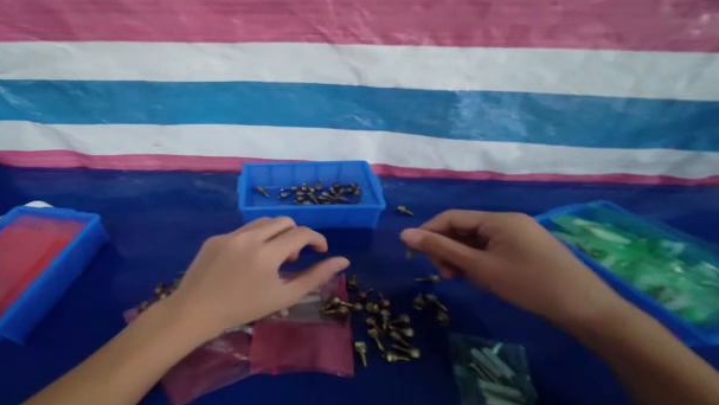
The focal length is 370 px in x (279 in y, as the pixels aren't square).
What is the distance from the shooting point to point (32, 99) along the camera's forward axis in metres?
0.349

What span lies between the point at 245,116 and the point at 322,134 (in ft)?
0.349

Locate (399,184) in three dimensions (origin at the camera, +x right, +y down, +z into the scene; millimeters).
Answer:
(51, -34, 541)

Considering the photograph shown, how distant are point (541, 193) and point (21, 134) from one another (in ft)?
2.251

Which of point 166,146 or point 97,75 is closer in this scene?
point 97,75

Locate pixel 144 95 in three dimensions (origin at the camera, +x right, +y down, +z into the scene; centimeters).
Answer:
(-25.3, -16.8, 38.3)

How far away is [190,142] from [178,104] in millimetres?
86

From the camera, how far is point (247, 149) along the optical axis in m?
0.483

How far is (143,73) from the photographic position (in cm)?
36.3

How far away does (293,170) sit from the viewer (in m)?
0.437

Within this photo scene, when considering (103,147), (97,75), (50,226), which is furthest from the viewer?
(103,147)

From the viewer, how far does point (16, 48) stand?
0.305 m

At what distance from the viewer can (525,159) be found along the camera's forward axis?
1.677 ft

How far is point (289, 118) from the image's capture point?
0.448 meters

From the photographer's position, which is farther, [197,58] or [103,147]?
[103,147]

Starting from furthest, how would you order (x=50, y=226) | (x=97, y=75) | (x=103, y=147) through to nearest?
(x=103, y=147), (x=97, y=75), (x=50, y=226)

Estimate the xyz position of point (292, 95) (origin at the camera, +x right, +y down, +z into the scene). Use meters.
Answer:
(-0.077, -0.168, 0.420)

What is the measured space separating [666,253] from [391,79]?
0.316 meters

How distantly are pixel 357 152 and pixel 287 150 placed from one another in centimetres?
9.2

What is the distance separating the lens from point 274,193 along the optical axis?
1.428ft

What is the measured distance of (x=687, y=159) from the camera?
0.529 m

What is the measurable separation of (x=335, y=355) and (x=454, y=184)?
13.24 inches

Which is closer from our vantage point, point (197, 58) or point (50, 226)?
point (50, 226)
